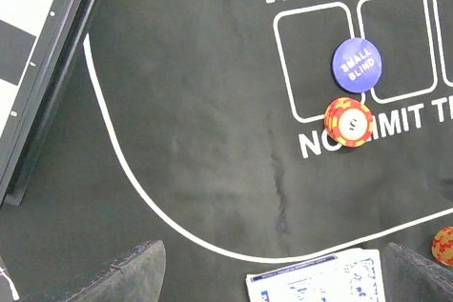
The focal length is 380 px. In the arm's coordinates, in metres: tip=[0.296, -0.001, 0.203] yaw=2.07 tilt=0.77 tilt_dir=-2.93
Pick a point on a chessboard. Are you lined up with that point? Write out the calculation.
Chessboard: at (33, 14)
Spot straight below the gripper: (220, 196)
Offset right in the image ≈ -0.125 m
Offset up in the image ≈ 0.128 m
Image right, in the arm's axes = (cos(yaw), sin(yaw)) = (cos(2.07), sin(2.07)) = (-0.479, 0.878)
Image up, in the arm's axes = (-sin(yaw), cos(yaw)) = (-0.878, -0.479)
Move = offset right × image right + offset up × image up = -0.125 × (-0.479, 0.878) + 0.128 × (-0.878, -0.479) = (-0.053, -0.171) m
New position = tip + move = (0.296, -0.001) + (-0.053, -0.171) = (0.243, -0.172) m
Distance to move = √((-0.053)² + (-0.171)²) = 0.179 m
Lined up (within 0.02 m)? 0.179 ≥ 0.02, so no
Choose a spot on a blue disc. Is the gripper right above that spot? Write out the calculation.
Blue disc: at (356, 62)
Spot straight below the gripper: (220, 196)
Offset right in the image ≈ 0.122 m
Offset up in the image ≈ 0.119 m
Image right, in the arm's axes = (cos(yaw), sin(yaw)) = (cos(2.07), sin(2.07)) = (-0.479, 0.878)
Image up, in the arm's axes = (-sin(yaw), cos(yaw)) = (-0.878, -0.479)
Move = offset right × image right + offset up × image up = 0.122 × (-0.479, 0.878) + 0.119 × (-0.878, -0.479) = (-0.163, 0.050) m
New position = tip + move = (0.296, -0.001) + (-0.163, 0.050) = (0.133, 0.049) m
Distance to move = √((-0.163)² + 0.050²) = 0.170 m
Lined up (within 0.02 m)? 0.170 ≥ 0.02, so no
